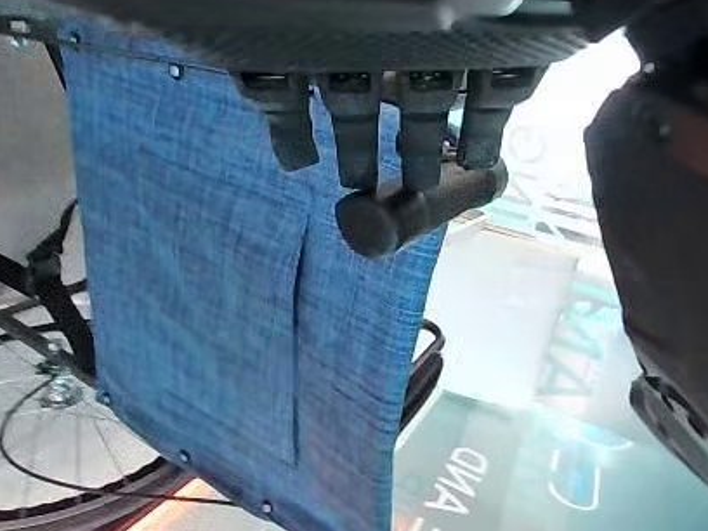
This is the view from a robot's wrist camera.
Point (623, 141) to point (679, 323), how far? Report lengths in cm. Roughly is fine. about 3cm
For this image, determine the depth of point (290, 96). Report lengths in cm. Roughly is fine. about 14cm
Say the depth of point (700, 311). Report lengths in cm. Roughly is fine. about 6cm
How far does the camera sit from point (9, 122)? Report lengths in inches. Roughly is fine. about 34in
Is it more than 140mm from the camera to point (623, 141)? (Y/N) N
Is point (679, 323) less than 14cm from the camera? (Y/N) Y
